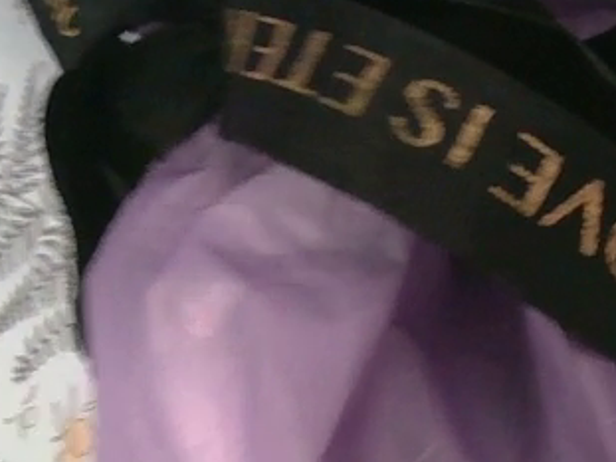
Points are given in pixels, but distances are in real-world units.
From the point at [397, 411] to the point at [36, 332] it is 17.5 cm.
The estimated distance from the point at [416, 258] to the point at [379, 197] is 1.4 cm.
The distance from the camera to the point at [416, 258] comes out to 12.2 cm.
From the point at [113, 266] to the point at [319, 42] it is 4.8 cm.
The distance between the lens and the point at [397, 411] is 11.6 cm.
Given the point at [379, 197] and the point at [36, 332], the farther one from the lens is the point at [36, 332].
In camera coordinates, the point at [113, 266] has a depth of 13.8 cm.
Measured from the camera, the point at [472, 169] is 11.0 cm away.
